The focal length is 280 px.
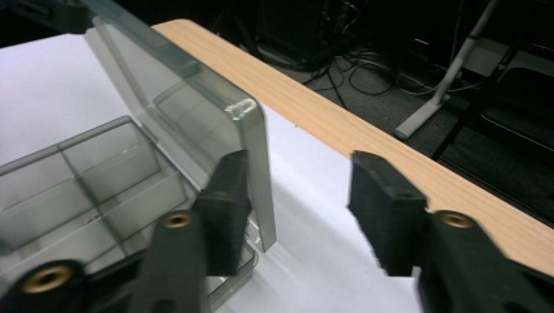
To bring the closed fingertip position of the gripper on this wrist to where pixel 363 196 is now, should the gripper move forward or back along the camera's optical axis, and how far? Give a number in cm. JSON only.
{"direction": "back", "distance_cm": 2.3}

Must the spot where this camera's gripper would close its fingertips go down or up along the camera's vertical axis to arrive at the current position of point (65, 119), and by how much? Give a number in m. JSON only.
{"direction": "up", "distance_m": 0.052}

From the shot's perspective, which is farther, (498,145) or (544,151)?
(498,145)

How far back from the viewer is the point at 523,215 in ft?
1.002

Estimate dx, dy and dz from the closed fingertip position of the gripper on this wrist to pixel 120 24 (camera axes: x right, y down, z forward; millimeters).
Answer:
(-93, -81, 41)

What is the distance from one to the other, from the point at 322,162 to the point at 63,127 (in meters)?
0.295

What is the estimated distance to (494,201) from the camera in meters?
0.316

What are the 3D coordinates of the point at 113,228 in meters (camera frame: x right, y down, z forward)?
(-0.125, 0.055, 0.216)

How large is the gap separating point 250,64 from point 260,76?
39mm

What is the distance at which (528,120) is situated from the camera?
0.767 meters

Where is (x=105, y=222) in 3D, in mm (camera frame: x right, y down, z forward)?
(-125, 48, 207)

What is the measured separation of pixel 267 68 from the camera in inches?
18.57

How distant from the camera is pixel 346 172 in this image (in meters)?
0.300

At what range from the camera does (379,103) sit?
1477mm

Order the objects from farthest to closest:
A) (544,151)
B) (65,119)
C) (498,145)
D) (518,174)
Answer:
(498,145) > (518,174) > (544,151) > (65,119)

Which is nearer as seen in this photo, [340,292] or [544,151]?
[340,292]

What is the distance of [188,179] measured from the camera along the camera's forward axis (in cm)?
24.2

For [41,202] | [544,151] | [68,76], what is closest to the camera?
[41,202]

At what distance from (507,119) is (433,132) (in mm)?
592

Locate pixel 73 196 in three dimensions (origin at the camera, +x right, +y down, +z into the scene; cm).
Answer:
(-16.7, 3.3, 23.2)

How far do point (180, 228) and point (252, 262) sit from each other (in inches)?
5.39

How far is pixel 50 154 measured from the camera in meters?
0.244

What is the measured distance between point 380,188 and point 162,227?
57mm

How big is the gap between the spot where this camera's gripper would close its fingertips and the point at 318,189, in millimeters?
176

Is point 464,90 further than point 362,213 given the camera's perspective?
Yes

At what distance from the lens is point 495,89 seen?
84.7cm

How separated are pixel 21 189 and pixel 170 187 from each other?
12.7 centimetres
